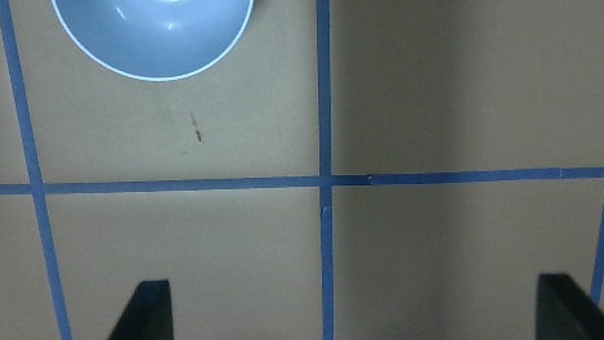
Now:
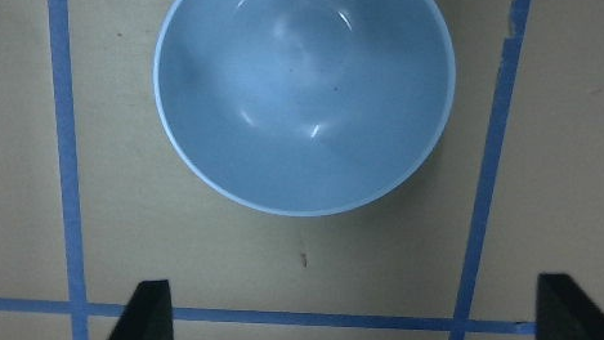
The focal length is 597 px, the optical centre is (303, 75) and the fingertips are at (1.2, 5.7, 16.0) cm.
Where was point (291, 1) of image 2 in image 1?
out of view
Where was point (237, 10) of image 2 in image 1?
out of view
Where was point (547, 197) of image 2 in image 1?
[372, 71]
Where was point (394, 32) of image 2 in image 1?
out of view
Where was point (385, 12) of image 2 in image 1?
out of view
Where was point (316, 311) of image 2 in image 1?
[215, 176]
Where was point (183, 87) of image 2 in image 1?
[78, 1]
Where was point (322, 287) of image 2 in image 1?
[216, 157]
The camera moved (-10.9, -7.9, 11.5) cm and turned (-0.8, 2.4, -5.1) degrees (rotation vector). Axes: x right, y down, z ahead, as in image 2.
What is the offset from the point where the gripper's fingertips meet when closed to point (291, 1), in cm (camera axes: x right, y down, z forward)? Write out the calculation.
Match in image 1: out of view, so can't triangulate
Estimated depth ~ 29.9 cm
Right of the camera = (x - centre x) * depth / focal length = (291 - 303) * 29.9 / 597 = -0.6 cm
Down from the camera = (y - centre y) * depth / focal length = (1 - 75) * 29.9 / 597 = -3.7 cm
Offset = (right, down, depth) - fingertips = (-0.6, -3.7, 29.9) - (1.2, 5.7, 16.0) = (-1.8, -9.4, 13.9) cm
Is that point where the fingertips would close? no
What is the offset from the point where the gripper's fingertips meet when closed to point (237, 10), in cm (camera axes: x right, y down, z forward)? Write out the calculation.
Match in image 1: out of view, so can't triangulate
Estimated depth ~ 29.2 cm
Right of the camera = (x - centre x) * depth / focal length = (237 - 303) * 29.2 / 597 = -3.2 cm
Down from the camera = (y - centre y) * depth / focal length = (10 - 75) * 29.2 / 597 = -3.2 cm
Offset = (right, down, depth) - fingertips = (-3.2, -3.2, 29.2) - (1.2, 5.7, 16.0) = (-4.4, -8.9, 13.2) cm
Is that point where the fingertips would close? no
